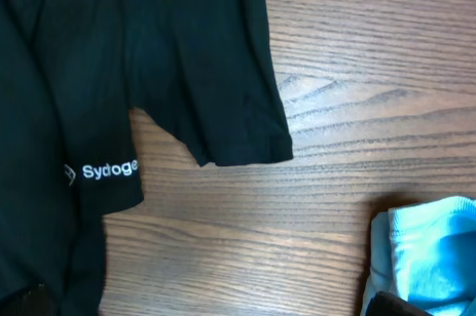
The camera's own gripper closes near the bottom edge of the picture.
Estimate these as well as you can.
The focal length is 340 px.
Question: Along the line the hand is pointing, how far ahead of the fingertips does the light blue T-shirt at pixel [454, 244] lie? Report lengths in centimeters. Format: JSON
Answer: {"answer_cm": 13.6}

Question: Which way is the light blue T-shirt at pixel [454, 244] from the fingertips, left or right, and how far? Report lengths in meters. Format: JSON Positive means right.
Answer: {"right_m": 0.187}

